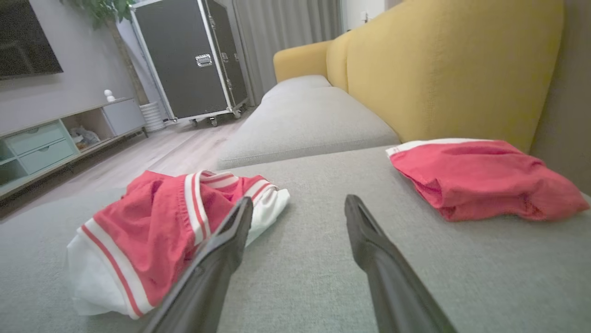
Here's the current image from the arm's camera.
Operator: Estimate depth: the spot at pixel (172, 56). Answer in feet. Round it.
Robot: 8 ft.
Operator: Is the yellow backrest at (452, 60) less than 1 ft away from where the picture was taken? True or false?
Robot: False.
Operator: Which is closer to the camera if you compare the spot at pixel (158, 252) and the spot at pixel (69, 32)?
Robot: The spot at pixel (158, 252).
Operator: Find the depth of the spot at pixel (162, 40). Answer in feet. Round it.
Robot: 7 ft.
Operator: Out of the spot at pixel (455, 268) and the spot at pixel (251, 59), which one is the farther away?
Robot: The spot at pixel (251, 59).
Operator: does the spot at pixel (272, 300) sit further than 0.3 ft away from the lens
True or false?
Robot: True.
Operator: Q: distance between the spot at pixel (158, 252) and the yellow backrest at (452, 60) in feet? Round it.
Robot: 2 ft.
Operator: What distance is there between the spot at pixel (69, 32) and the spot at pixel (162, 40) in feet? Round it.
Robot: 4 ft.
